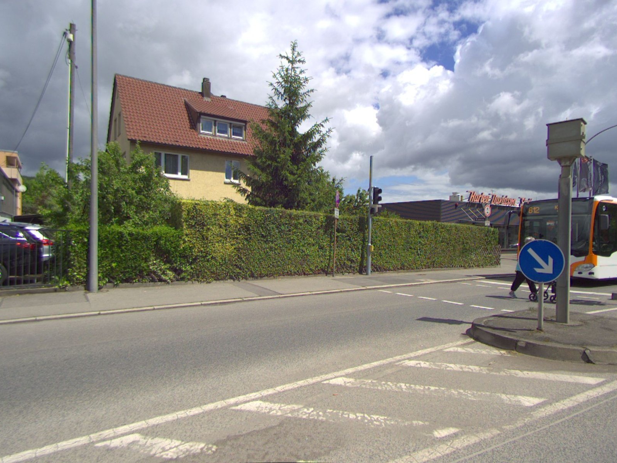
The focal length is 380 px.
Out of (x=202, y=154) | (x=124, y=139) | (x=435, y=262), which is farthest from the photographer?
(x=202, y=154)

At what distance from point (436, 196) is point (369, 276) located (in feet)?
66.7

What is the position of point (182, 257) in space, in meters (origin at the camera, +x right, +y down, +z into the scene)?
(-3.44, 0.69, 10.17)

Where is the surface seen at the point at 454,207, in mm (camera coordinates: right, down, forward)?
(12162, -1936, 32370)

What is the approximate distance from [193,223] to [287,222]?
314 cm

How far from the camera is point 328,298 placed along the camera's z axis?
897 centimetres

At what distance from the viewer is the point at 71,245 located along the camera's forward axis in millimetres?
8523

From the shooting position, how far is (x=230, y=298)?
28.4 feet

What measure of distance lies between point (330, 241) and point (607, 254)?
945 cm

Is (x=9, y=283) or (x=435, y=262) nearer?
(x=9, y=283)

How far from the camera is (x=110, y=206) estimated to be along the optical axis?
9941mm

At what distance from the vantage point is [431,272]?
1481 centimetres

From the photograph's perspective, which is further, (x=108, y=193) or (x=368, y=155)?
(x=368, y=155)

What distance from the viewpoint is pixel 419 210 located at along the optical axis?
3251 centimetres

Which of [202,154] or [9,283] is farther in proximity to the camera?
[202,154]

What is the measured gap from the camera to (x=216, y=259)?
35.2ft

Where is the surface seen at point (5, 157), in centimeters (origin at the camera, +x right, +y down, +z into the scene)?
(-3768, -884, 4546)

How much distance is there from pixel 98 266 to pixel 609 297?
40.9ft

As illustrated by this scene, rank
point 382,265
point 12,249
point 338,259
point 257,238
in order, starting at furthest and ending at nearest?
point 382,265, point 338,259, point 257,238, point 12,249

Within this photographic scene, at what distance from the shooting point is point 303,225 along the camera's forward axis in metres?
12.6

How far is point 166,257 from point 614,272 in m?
15.0

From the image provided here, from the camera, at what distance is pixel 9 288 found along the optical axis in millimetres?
7858

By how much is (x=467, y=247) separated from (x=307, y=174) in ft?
28.0
